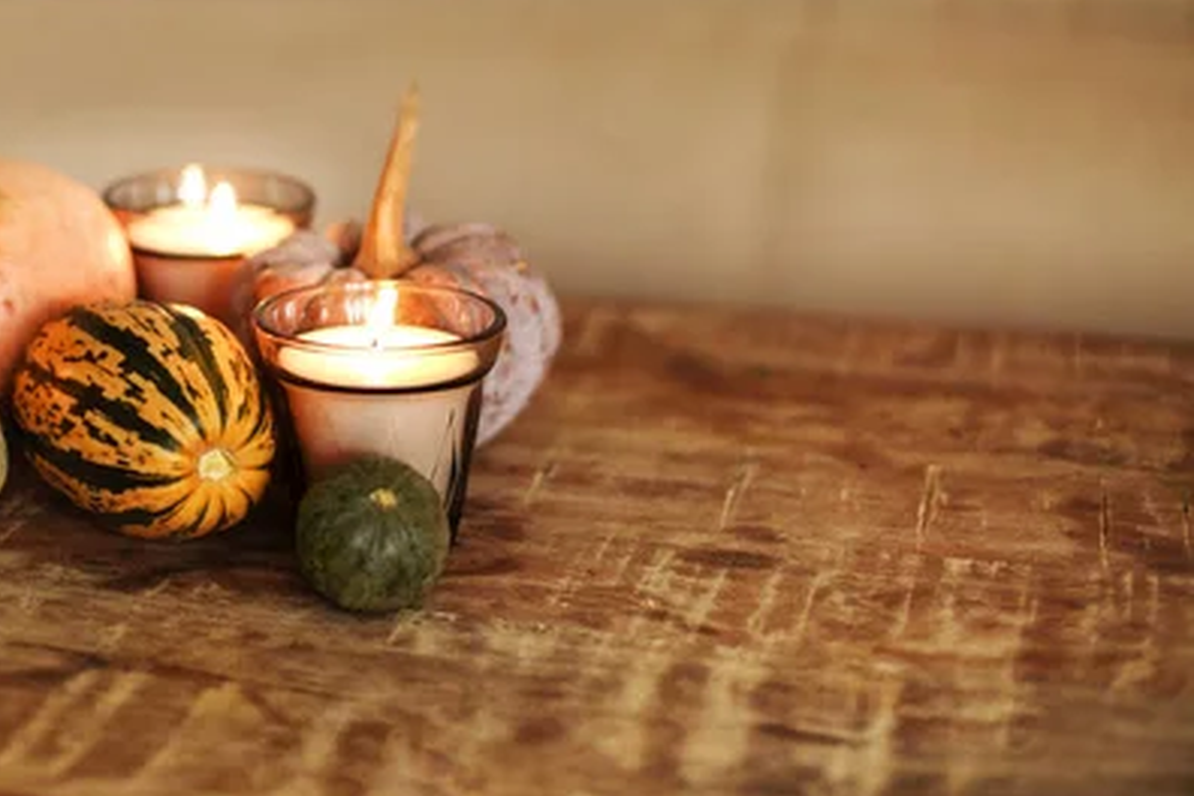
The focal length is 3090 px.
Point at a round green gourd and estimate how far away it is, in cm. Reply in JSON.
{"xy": [372, 535], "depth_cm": 92.2}
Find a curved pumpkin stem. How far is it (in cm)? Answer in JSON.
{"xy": [393, 200], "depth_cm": 103.7}
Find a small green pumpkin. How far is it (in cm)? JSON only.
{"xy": [146, 417], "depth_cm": 97.2}
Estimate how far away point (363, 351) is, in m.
0.974
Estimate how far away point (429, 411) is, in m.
0.961
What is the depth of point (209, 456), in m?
0.967
